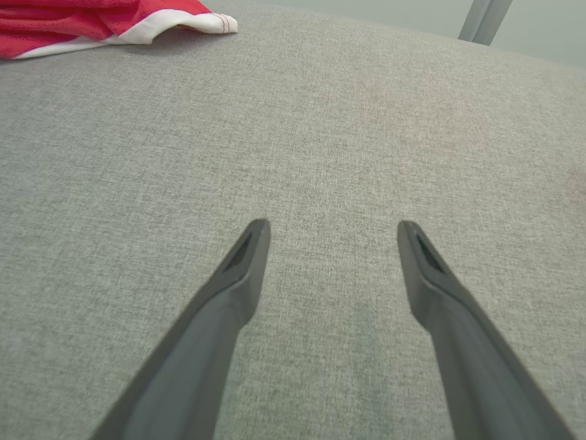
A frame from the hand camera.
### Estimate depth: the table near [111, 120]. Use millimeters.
Roughly 189 millimeters.

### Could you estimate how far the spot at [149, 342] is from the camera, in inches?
Roughly 4.9 inches.

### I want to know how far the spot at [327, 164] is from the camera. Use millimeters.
Roughly 177 millimeters.

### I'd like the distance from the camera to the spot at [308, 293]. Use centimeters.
Roughly 13.6 centimeters.

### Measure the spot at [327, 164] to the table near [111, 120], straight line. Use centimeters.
Roughly 12.8 centimeters.

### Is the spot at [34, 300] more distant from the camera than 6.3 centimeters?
Yes.

